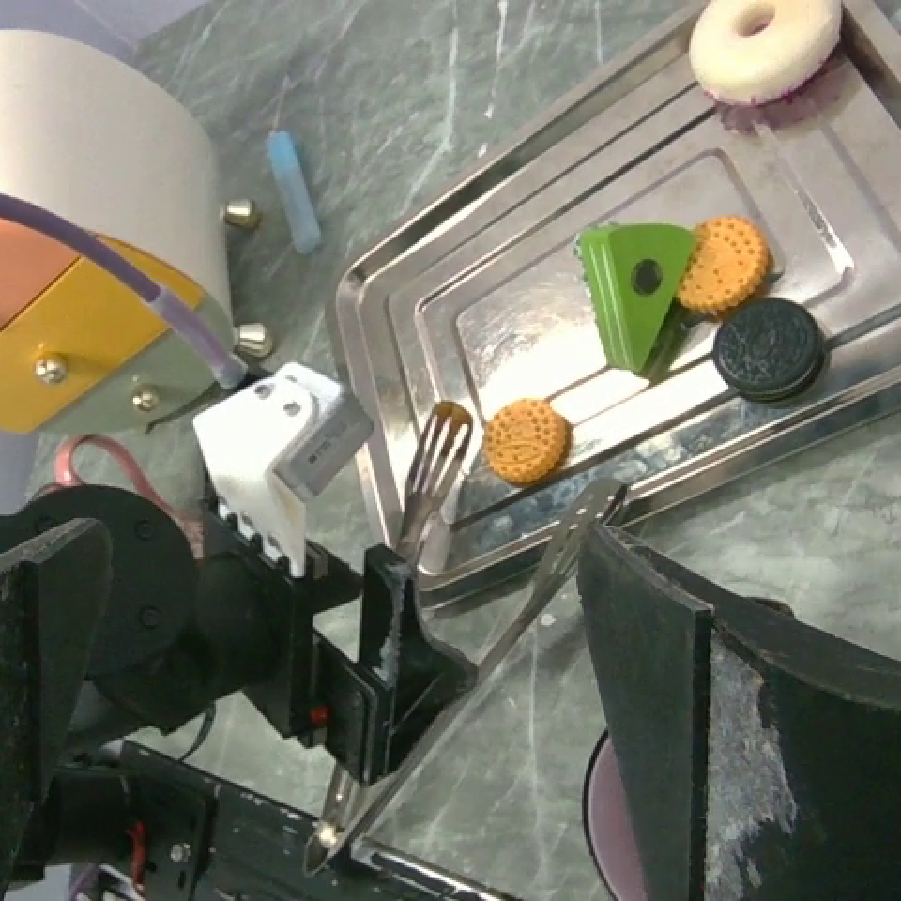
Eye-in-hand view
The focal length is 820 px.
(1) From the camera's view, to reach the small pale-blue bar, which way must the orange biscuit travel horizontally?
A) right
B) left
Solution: B
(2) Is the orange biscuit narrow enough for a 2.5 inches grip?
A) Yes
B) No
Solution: A
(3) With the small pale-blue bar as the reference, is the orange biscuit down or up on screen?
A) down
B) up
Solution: A
